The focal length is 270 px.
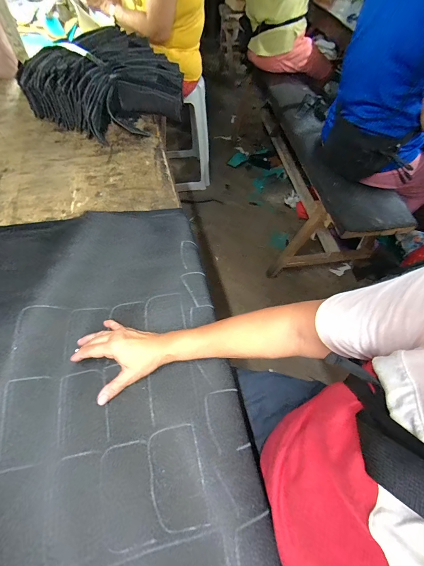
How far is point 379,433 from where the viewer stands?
0.668 ft

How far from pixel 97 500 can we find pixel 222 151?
1.95 m

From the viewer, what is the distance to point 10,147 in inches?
26.90

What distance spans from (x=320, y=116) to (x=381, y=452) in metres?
1.45

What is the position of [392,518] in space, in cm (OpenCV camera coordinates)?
(12.5, 16.3, 18.4)

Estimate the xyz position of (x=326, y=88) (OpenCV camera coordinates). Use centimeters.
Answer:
(76.4, -129.5, 176.3)

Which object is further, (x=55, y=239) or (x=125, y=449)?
(x=55, y=239)

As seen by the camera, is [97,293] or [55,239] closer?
[97,293]

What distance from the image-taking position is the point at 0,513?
304 millimetres

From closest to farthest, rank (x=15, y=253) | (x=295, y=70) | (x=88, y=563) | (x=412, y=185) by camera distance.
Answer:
(x=88, y=563), (x=15, y=253), (x=412, y=185), (x=295, y=70)

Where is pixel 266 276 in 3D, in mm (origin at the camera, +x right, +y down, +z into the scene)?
(300, -38, 1452)

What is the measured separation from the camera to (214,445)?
345 millimetres

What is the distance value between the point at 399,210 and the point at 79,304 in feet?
3.51

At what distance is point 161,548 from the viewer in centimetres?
30.4

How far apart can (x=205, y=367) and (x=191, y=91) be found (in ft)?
4.34

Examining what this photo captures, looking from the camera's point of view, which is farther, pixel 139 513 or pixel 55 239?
pixel 55 239

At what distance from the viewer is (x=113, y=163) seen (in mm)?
670

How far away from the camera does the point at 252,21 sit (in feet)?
4.54

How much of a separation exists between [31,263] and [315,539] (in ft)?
1.83

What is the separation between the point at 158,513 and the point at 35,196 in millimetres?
642

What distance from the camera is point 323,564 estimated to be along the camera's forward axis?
8.16 inches

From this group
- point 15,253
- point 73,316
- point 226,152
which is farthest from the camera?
point 226,152

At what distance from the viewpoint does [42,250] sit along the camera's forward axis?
0.51 meters
